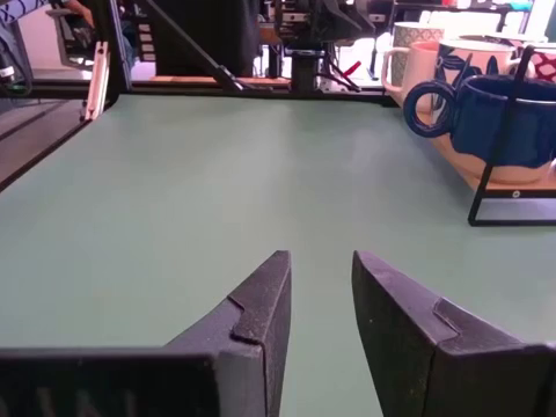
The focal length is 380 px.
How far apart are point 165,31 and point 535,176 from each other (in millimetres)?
790

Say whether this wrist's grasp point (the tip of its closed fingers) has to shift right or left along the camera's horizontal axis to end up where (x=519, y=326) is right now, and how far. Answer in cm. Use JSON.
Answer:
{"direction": "right", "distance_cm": 16.5}

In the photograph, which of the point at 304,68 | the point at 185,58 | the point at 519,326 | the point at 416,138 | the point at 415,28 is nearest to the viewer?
the point at 519,326

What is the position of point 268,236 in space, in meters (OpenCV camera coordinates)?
(-0.009, 0.026, 0.353)

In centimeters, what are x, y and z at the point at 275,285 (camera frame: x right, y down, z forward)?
(-0.1, 1.6, 8.1)

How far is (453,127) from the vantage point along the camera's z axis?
1.395 feet

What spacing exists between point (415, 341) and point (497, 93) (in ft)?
1.454

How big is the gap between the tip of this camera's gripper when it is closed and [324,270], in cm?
21.2

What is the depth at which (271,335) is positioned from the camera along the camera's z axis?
6.4 centimetres

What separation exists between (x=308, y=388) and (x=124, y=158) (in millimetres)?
371

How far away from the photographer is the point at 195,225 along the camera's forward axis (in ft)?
1.202

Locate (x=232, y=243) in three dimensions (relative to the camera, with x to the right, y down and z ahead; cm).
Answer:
(-4.1, 3.2, 34.4)

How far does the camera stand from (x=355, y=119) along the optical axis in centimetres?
62.7

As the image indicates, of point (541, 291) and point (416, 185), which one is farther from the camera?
point (416, 185)

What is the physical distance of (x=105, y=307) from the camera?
280 millimetres

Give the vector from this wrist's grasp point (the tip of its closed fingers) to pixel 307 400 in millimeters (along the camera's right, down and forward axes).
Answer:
(2, 96, 115)

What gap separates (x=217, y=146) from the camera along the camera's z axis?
51.9cm

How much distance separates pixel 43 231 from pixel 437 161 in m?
0.464

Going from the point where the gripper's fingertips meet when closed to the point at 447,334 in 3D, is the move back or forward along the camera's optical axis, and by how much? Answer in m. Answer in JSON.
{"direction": "back", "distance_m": 0.048}

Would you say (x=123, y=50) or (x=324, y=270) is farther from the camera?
(x=123, y=50)

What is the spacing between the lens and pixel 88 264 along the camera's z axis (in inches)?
12.49

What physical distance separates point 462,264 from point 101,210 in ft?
1.144

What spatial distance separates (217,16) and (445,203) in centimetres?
71.0

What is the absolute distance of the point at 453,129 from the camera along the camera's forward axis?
42.5 centimetres

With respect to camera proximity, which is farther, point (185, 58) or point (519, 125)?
point (185, 58)

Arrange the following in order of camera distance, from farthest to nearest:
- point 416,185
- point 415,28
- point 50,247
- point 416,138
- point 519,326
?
point 415,28 > point 416,138 > point 416,185 > point 50,247 > point 519,326

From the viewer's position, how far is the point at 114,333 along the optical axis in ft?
0.858
